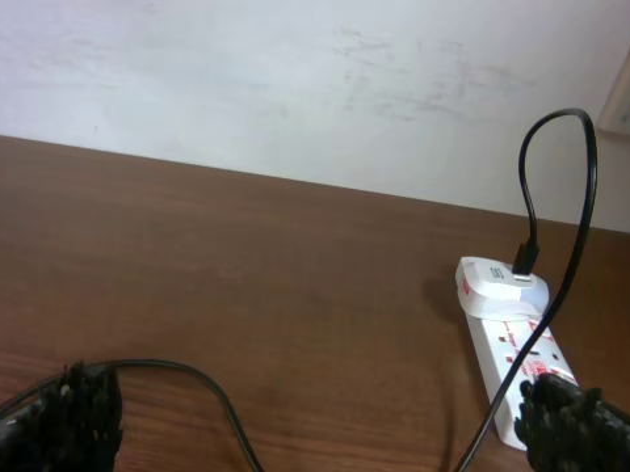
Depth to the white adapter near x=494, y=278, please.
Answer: 0.352 metres from the camera.
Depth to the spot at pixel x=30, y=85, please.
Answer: 0.600 metres from the camera.
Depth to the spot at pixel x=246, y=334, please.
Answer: 0.345 metres from the camera.
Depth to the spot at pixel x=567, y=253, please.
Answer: 0.536 metres from the camera.
